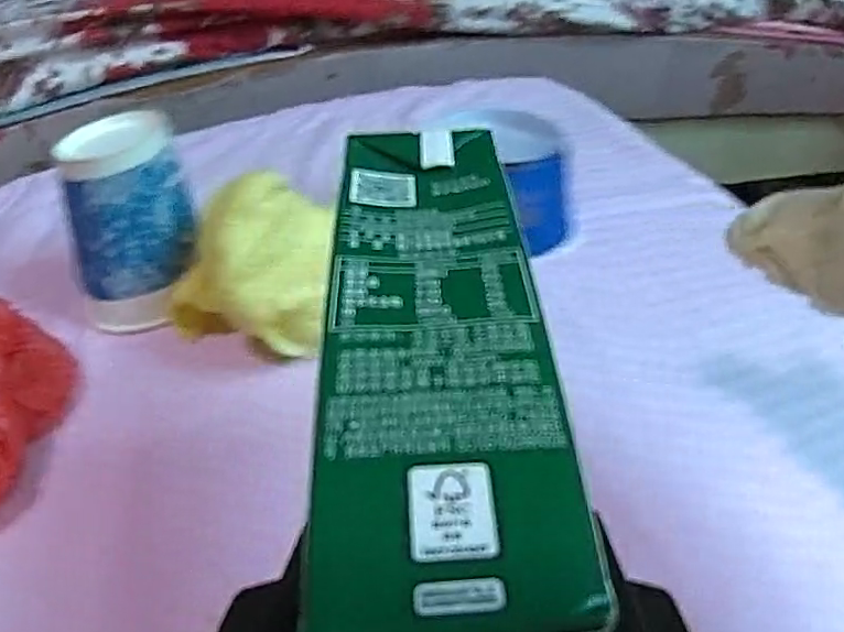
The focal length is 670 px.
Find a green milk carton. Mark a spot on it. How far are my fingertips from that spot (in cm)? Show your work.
Where the fingertips would meet: pixel (452, 533), depth ~ 13.1 cm
Green milk carton: pixel (444, 382), depth ~ 9.5 cm
Ahead = object depth - fingertip depth = 9.5 - 13.1 = -3.6 cm
Right of the fingertips ~ -0.1 cm
Down from the fingertips ~ -3.1 cm
Total distance = sqrt(ahead**2 + right**2 + down**2) = sqrt((-3.6)**2 + (-0.1)**2 + (-3.1)**2) = 4.8 cm
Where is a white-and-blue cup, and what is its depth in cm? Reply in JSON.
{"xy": [125, 222], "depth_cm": 25.6}
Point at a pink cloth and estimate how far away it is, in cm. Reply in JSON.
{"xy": [692, 404], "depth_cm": 25.2}
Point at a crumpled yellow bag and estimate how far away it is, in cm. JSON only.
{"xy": [257, 267], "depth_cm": 24.2}
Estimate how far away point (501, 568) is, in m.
0.075
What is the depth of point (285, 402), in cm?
25.3
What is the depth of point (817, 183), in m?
0.903
